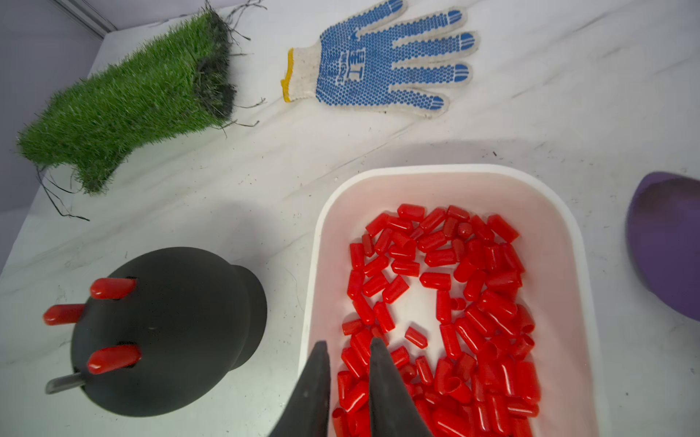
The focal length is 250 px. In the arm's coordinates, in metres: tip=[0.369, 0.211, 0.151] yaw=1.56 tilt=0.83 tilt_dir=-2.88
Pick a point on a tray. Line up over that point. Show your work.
Tray: at (312, 272)
Where the gripper would land: (388, 327)
Error right in the image ≈ -0.045 m
Error up in the image ≈ 0.037 m
Image right, in the arm's axes = (cos(yaw), sin(yaw)) = (cos(1.56), sin(1.56)) = (0.011, 1.000)
Image up, in the arm's axes = (-sin(yaw), cos(yaw)) = (-1.000, 0.011)
Move = error right · image right + error up · image up = -0.045 · (0.011, 1.000) + 0.037 · (-1.000, 0.011) = (-0.037, -0.045) m
Goal = tip + move = (0.369, 0.211) + (-0.037, -0.045) = (0.332, 0.166) m
Length of the move = √((-0.037)² + (-0.045)²) = 0.058 m
Lined up before moving (within 0.02 m)? 0.058 ≥ 0.02, so no
